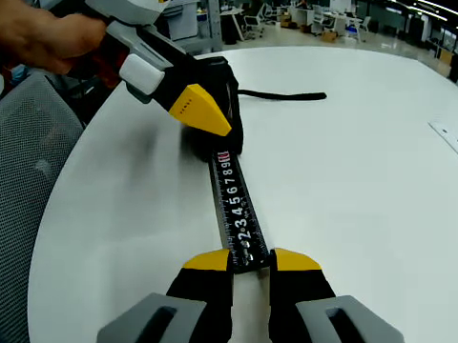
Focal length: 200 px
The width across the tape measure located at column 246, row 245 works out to 2.3 cm.
